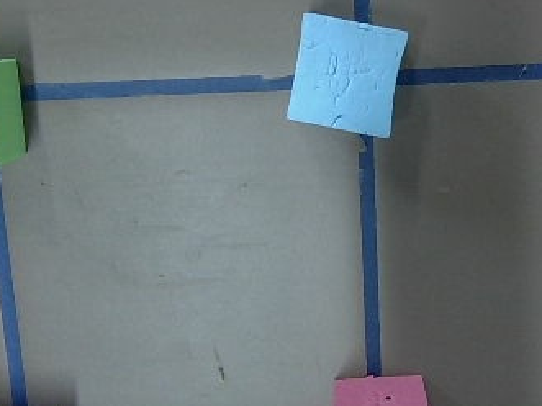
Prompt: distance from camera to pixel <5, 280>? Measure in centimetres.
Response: 52.5 cm.

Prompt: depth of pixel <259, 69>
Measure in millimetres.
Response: 476 mm.

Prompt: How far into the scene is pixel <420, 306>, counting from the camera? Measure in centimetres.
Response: 51.0 cm.

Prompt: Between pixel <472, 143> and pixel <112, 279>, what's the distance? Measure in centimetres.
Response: 25.0 cm.

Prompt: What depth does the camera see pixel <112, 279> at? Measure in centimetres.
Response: 51.7 cm.

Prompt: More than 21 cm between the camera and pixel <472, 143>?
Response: Yes.

